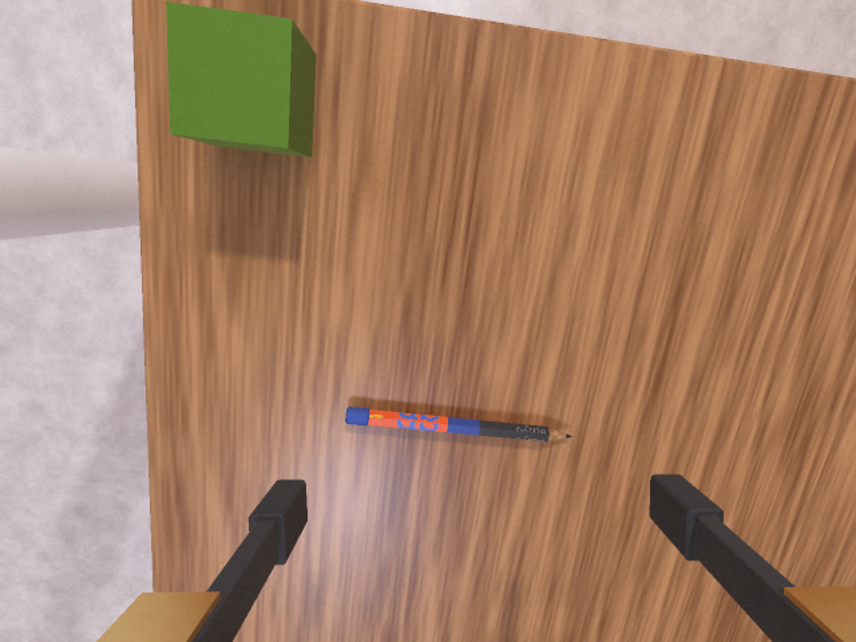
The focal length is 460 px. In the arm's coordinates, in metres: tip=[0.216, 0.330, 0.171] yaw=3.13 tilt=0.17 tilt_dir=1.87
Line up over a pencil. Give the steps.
Pencil: at (451, 424)
Going straight down, the gripper lands at: (447, 367)
Gap right in the picture ≈ 0.001 m
Gap up in the picture ≈ -0.029 m
Picture right, in the arm's axes = (cos(yaw), sin(yaw)) = (cos(3.13), sin(3.13)) = (-1.000, 0.012)
Picture up, in the arm's axes = (-sin(yaw), cos(yaw)) = (-0.012, -1.000)
Move = gap right × picture right + gap up × picture up = 0.001 × (-1.000, 0.012) + (-0.029) × (-0.012, -1.000) = (-0.001, 0.029) m
Goal = tip + move = (0.216, 0.330) + (-0.001, 0.029) = (0.215, 0.359) m
Distance to move = √((-0.001)² + 0.029²) = 0.029 m
Lined up already (within 0.02 m)? 0.029 ≥ 0.02, so no
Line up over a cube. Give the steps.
Cube: at (240, 79)
Going straight down, the gripper lands at: (447, 367)
Gap right in the picture ≈ -0.074 m
Gap up in the picture ≈ 0.128 m
Picture right, in the arm's axes = (cos(yaw), sin(yaw)) = (cos(3.13), sin(3.13)) = (-1.000, 0.012)
Picture up, in the arm's axes = (-sin(yaw), cos(yaw)) = (-0.012, -1.000)
Move = gap right × picture right + gap up × picture up = -0.074 × (-1.000, 0.012) + 0.128 × (-0.012, -1.000) = (0.072, -0.129) m
Goal = tip + move = (0.216, 0.330) + (0.072, -0.129) = (0.288, 0.201) m
Distance to move = √(0.072² + (-0.129)²) = 0.148 m
Lined up already (within 0.02 m)? 0.148 ≥ 0.02, so no
